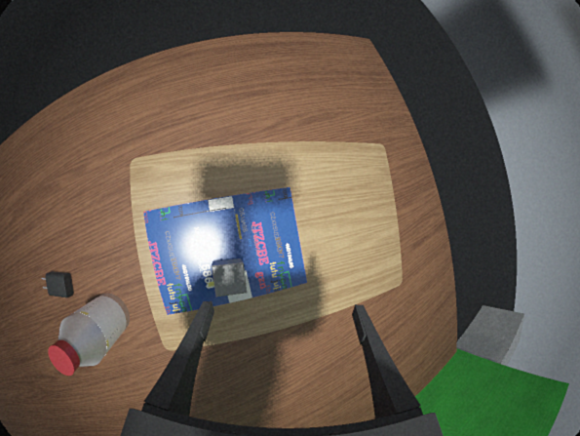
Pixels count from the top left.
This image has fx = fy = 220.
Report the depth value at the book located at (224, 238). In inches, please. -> 9.9 inches
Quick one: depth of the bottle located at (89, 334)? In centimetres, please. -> 12.3 centimetres
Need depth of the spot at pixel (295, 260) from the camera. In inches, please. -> 11.0 inches
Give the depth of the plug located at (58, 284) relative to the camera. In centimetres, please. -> 16.4 centimetres
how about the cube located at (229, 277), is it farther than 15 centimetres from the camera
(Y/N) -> Y
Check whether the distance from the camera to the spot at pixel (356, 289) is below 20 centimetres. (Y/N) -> N
